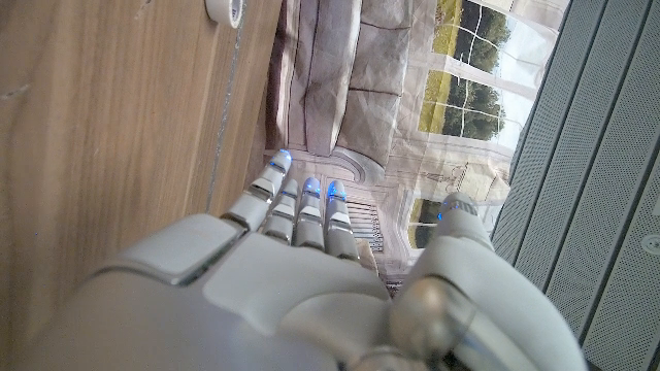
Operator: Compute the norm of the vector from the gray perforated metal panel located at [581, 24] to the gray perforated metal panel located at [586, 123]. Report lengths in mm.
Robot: 531 millimeters
